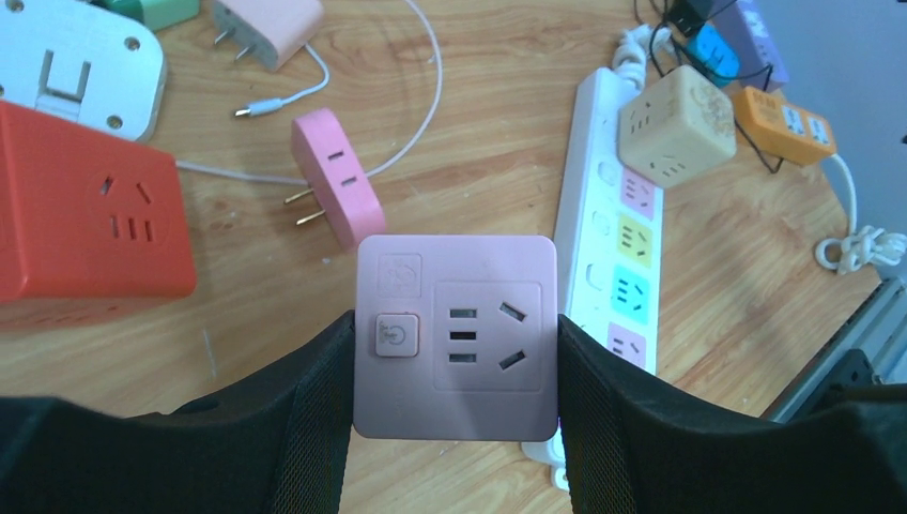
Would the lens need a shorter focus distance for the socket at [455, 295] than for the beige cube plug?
yes
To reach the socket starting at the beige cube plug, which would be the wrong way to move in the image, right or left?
right
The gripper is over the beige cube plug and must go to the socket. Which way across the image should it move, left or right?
left
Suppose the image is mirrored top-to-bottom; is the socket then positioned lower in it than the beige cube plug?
no
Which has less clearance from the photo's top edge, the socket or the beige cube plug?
the beige cube plug
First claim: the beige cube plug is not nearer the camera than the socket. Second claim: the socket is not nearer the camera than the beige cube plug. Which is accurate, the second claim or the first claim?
the first claim
